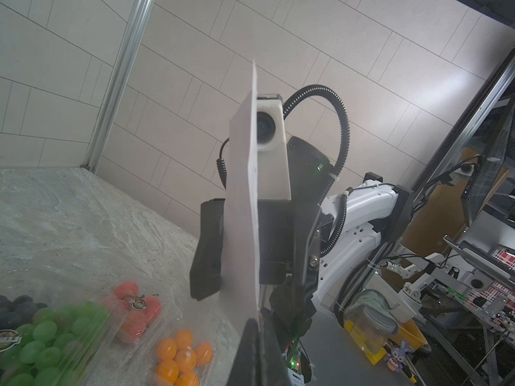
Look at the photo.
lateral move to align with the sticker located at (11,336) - Left 22.9 cm.
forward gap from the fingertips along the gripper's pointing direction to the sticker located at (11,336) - 6.2 cm.
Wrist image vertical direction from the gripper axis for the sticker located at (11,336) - Down.
